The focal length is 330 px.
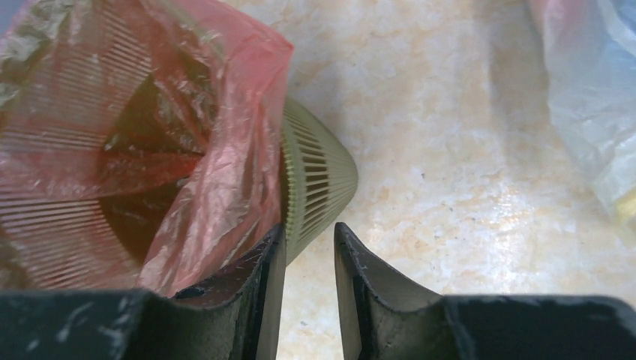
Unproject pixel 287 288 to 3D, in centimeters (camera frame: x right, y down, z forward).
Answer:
(-4.7, 16.3, 49.6)

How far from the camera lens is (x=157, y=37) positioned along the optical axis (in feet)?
0.798

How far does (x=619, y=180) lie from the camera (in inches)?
9.52

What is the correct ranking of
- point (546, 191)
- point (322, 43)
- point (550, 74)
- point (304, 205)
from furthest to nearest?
point (322, 43) > point (546, 191) > point (550, 74) > point (304, 205)

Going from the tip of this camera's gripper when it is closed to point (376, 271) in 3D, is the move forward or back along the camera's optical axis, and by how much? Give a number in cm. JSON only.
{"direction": "back", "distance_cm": 6.1}

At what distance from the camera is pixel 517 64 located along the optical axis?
0.394m

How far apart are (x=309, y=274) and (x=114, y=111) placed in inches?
12.88

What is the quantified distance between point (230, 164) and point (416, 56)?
1.163 feet

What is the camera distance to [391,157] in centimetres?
44.4

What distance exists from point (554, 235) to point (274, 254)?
416mm

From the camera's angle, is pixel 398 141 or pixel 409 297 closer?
pixel 409 297

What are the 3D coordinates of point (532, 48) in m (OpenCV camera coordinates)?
(0.260, -0.162, 0.389)

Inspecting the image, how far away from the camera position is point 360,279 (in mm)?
83

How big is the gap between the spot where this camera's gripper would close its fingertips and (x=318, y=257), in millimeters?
343

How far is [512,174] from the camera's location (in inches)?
15.74

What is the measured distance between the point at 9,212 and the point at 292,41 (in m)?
0.385

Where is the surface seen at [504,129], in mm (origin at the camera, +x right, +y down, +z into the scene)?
(232, -66, 401)

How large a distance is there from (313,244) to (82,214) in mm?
287

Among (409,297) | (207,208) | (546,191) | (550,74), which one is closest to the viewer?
(409,297)

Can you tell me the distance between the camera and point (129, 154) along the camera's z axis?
33.0 centimetres

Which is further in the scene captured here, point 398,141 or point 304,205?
point 398,141

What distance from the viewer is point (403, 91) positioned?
436 mm

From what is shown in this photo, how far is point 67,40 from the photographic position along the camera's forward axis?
0.755 feet

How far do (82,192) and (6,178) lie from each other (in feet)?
0.176

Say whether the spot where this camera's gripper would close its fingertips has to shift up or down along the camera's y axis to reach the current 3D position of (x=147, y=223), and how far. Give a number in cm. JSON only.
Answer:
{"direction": "down", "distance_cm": 2.3}

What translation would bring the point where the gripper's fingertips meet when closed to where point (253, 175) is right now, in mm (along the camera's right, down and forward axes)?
(-29, -24, 16)

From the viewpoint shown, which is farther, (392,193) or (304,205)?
(392,193)
